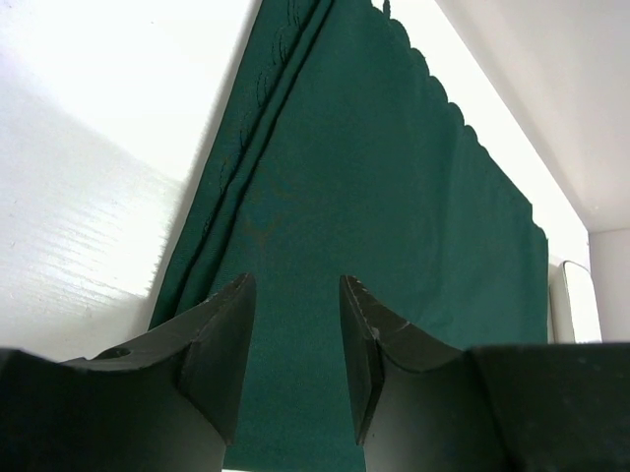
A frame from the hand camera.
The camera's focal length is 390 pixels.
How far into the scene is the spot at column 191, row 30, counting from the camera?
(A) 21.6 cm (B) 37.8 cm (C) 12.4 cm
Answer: (A)
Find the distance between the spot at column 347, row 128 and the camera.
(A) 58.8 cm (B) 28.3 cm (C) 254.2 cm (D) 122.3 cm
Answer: (B)
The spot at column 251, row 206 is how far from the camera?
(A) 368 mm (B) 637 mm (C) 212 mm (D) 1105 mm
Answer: (C)
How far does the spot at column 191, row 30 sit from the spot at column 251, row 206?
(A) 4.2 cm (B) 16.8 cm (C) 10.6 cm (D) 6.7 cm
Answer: (C)
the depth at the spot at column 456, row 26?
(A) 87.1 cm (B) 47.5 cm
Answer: (B)
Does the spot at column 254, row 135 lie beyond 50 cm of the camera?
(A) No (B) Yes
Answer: (A)
